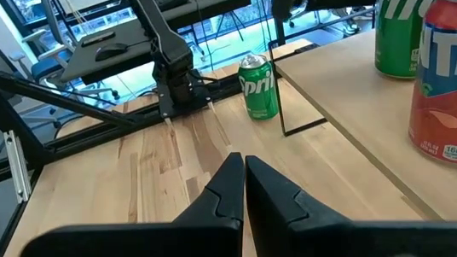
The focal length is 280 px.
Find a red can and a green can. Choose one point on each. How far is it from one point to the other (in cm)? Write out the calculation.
Red can: pixel (450, 119), depth ≈ 18.6 cm
Green can: pixel (257, 79), depth ≈ 50.5 cm
Difference in the image plane ≈ 11.7 cm
Depth difference = 50.5 - 18.6 = 31.9 cm
Total distance = sqrt(difference in the image plane^2 + depth difference^2) = sqrt(11.7^2 + 31.9^2) = 34.0 cm
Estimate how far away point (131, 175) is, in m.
0.53
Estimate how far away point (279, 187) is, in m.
0.07
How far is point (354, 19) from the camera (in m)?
2.92
